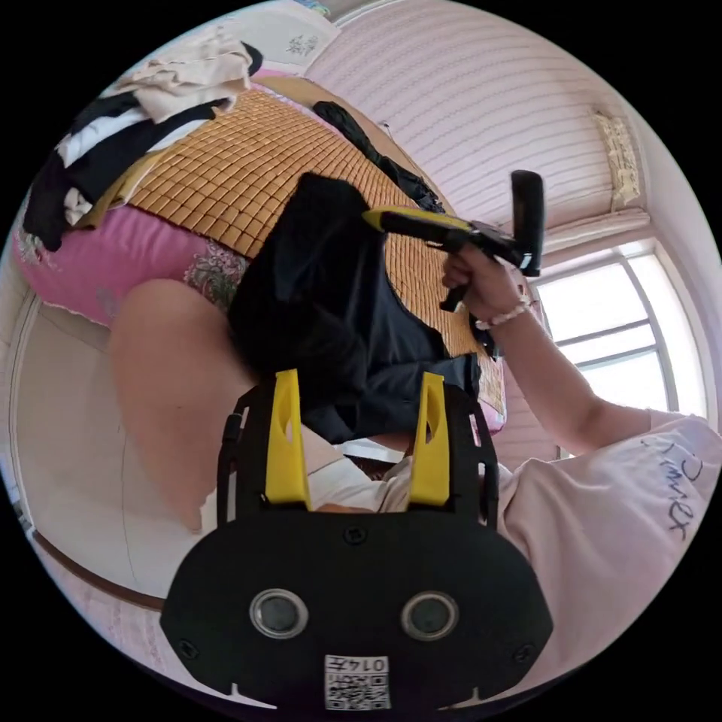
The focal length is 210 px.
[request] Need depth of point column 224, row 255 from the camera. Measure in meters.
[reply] approx. 0.267 meters
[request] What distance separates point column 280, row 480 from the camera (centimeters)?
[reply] approx. 6.3 centimeters
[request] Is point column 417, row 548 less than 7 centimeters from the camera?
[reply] yes
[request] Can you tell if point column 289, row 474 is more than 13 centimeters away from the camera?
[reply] no
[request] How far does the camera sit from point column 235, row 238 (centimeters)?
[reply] approx. 27.6 centimeters
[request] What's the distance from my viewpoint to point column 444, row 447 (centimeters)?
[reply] approx. 7.6 centimeters
